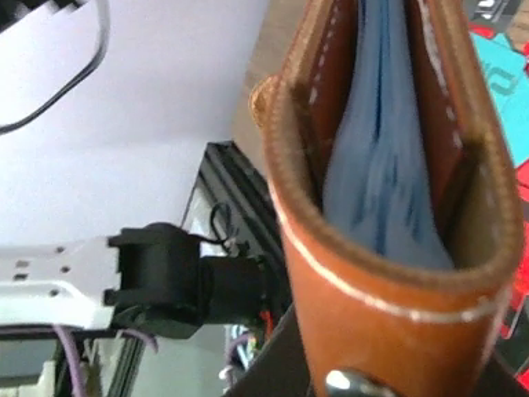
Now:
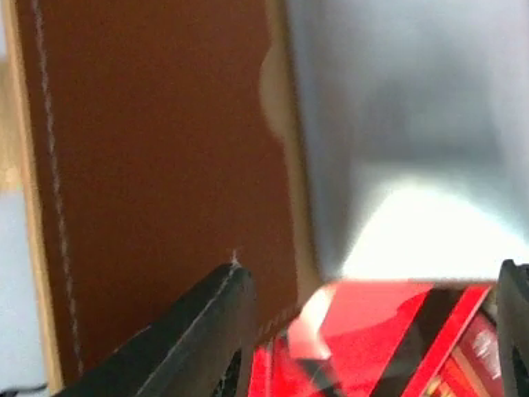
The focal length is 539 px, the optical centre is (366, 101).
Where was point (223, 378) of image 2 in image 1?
on the gripper
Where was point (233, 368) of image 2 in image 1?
on the gripper
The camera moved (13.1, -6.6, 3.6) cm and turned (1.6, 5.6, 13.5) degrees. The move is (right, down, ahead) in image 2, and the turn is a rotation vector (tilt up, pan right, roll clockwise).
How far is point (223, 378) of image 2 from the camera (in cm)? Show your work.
Same point in image 1: it moves with the camera, so can't triangulate
Depth by eye ≈ 8.4 cm
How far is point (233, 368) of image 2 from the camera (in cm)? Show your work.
Same point in image 1: it moves with the camera, so can't triangulate
Depth by eye ≈ 8.9 cm
